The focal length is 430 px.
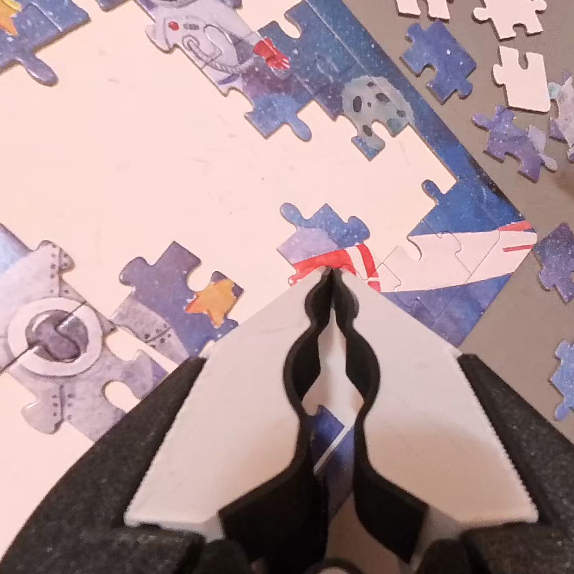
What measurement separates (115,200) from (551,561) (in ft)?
0.465

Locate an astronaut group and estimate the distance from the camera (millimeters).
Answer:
(181, 4), 165 millimeters

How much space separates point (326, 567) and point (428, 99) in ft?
0.606

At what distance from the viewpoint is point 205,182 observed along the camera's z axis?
153 mm

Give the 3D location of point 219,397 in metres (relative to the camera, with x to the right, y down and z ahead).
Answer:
(-0.012, 0.022, 0.085)

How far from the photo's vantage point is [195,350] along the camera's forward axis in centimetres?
14.0

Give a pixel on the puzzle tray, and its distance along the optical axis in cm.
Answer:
(58, 166), 14.2 cm

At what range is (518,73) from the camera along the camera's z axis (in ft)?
0.667

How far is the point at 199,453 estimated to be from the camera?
74 millimetres

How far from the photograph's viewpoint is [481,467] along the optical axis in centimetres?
6.6

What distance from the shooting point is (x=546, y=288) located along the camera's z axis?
181mm

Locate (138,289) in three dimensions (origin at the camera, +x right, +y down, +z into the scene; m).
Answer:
(-0.044, 0.002, 0.140)

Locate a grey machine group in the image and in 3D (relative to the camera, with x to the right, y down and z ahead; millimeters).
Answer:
(8, 339), at (-75, 16, 129)

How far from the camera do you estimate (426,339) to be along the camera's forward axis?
0.315ft

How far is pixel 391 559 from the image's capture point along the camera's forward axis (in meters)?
0.140
